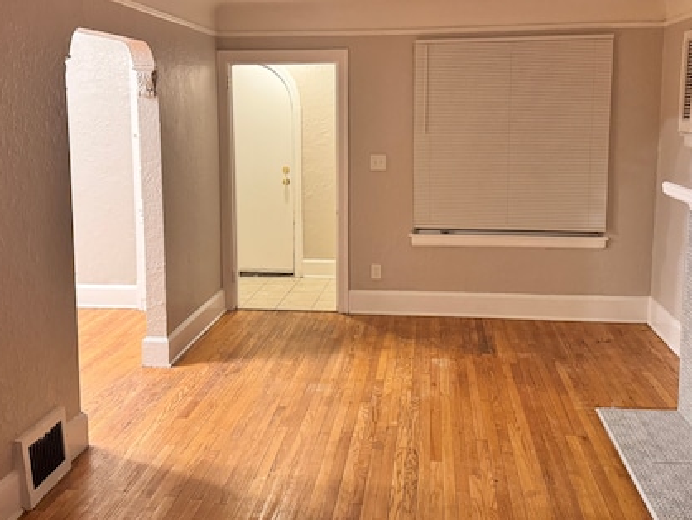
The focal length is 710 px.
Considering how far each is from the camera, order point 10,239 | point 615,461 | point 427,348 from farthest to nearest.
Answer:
point 427,348 > point 615,461 > point 10,239

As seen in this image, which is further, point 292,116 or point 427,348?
point 292,116

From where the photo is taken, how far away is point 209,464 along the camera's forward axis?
3.26 meters

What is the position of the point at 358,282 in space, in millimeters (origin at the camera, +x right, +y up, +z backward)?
(97, -168, -5536)

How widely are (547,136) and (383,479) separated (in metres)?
2.94

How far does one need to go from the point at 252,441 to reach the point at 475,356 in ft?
5.68

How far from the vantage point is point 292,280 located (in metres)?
6.70

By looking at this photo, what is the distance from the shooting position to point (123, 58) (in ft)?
17.6

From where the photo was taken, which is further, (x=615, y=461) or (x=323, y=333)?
(x=323, y=333)

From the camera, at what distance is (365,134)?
5.27 metres

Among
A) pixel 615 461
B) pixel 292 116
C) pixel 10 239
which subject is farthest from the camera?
pixel 292 116

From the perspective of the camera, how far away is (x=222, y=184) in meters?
5.41

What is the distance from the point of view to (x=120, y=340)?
499 cm

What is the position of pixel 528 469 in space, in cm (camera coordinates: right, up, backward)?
(81, -92, -321)

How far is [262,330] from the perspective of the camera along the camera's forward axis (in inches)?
204

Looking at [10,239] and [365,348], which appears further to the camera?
[365,348]

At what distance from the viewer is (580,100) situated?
4.98m

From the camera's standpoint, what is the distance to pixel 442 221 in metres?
5.32

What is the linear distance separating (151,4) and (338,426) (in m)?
2.52

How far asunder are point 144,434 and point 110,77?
308 cm

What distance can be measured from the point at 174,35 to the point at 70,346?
2.10m

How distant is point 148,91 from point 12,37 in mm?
1463

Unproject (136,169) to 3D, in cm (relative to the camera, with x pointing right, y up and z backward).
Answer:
(-160, 69, -541)
